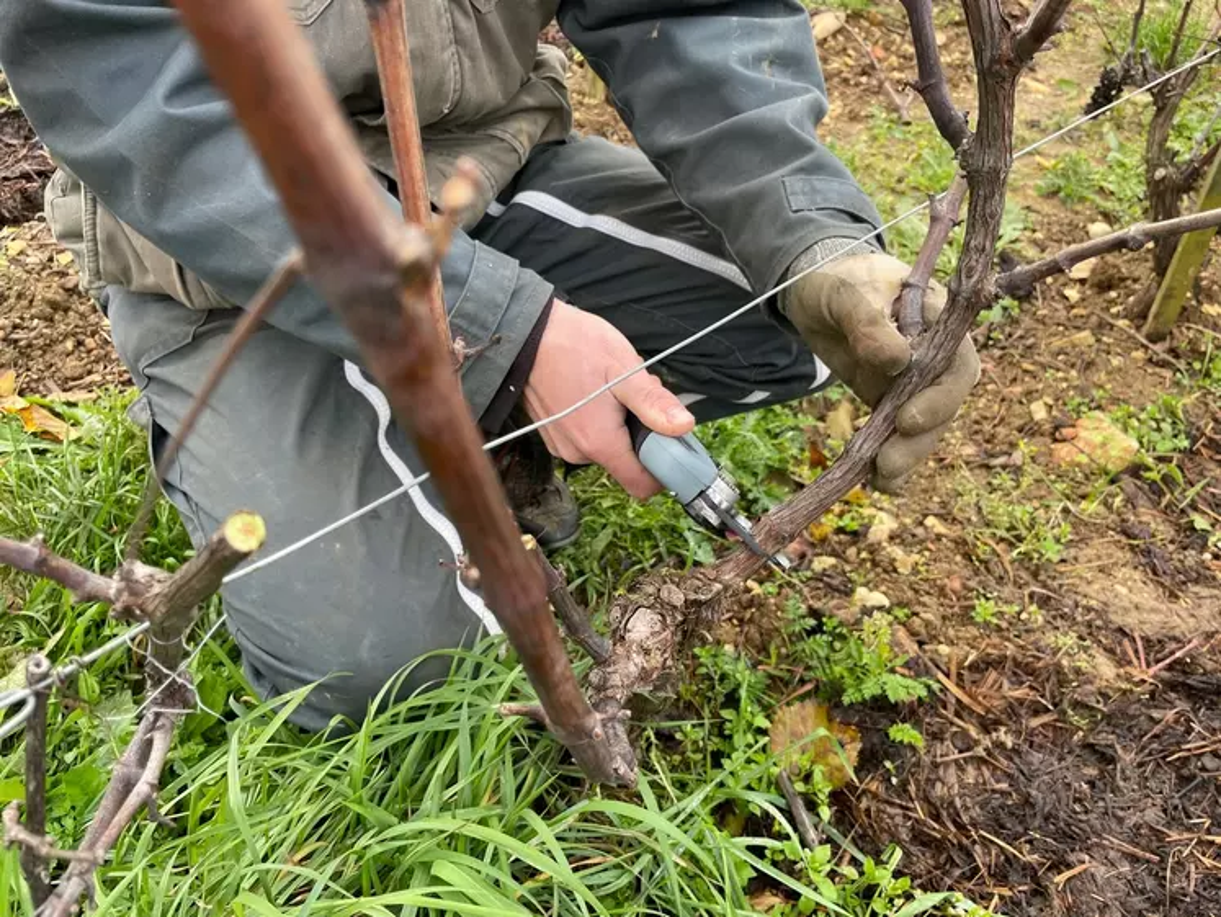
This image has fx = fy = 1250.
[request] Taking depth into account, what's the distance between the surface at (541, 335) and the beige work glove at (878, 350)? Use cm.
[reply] Roughly 20.9 cm.
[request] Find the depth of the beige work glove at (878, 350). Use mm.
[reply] Roughly 723 mm from the viewpoint.
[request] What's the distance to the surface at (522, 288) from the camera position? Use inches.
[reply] Looks like 30.7 in.
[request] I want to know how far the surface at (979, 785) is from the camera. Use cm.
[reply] 81.3 cm, roughly.
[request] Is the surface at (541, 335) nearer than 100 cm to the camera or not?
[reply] Yes.
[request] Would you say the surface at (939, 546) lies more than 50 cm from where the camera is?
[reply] Yes.
